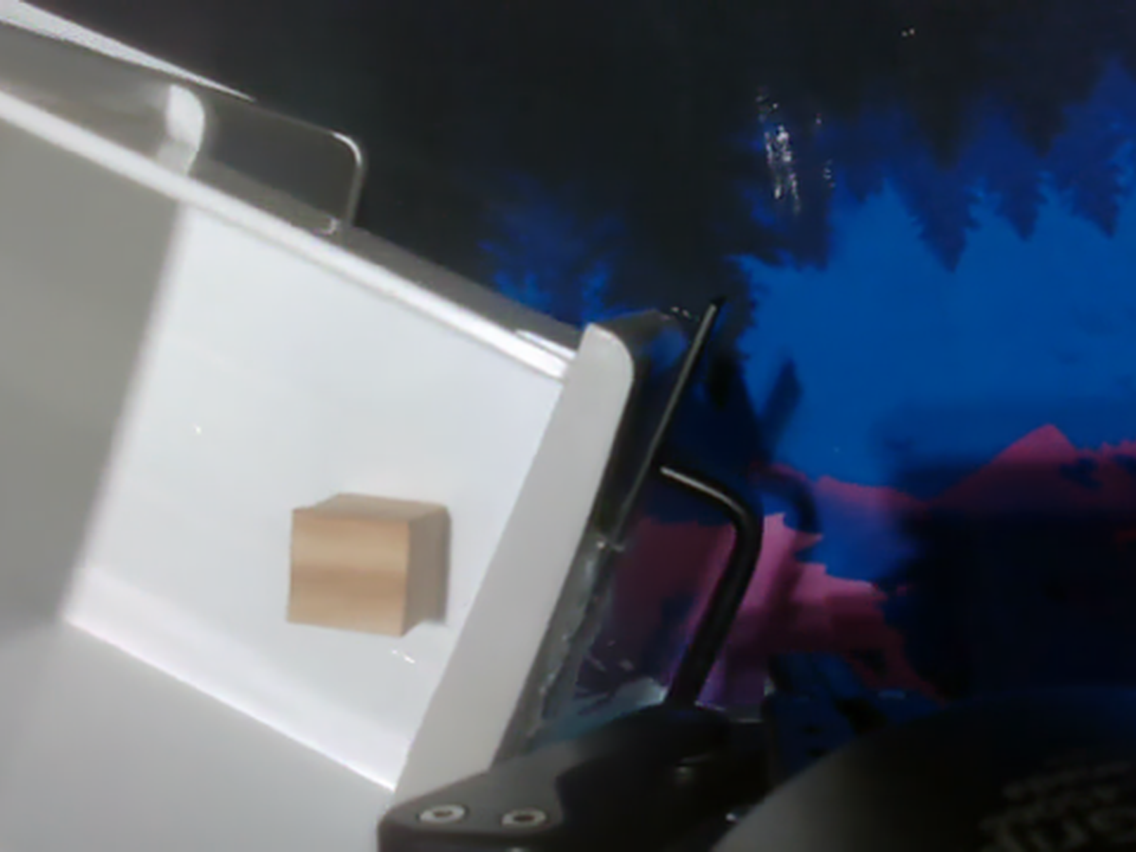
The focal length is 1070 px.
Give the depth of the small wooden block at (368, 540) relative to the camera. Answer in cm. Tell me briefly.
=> The camera sees the small wooden block at (368, 540) at a depth of 26.6 centimeters.
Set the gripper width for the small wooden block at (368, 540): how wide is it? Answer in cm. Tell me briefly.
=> Measured across, the small wooden block at (368, 540) comes to 4.0 centimeters.
